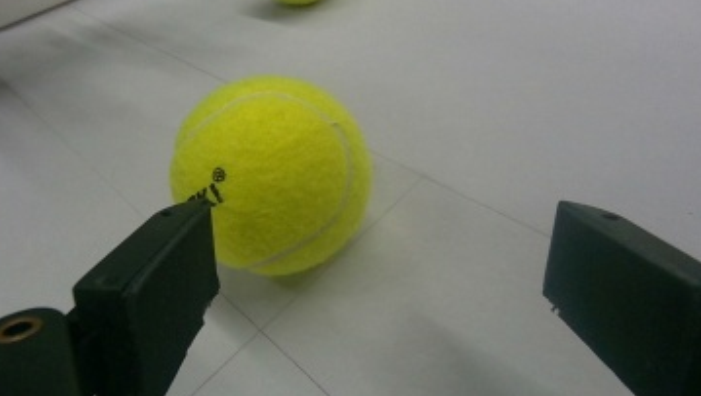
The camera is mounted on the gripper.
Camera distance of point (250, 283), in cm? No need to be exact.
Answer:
16
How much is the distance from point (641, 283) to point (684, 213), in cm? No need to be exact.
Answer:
11
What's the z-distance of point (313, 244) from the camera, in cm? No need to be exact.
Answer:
13
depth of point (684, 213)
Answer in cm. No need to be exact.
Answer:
16
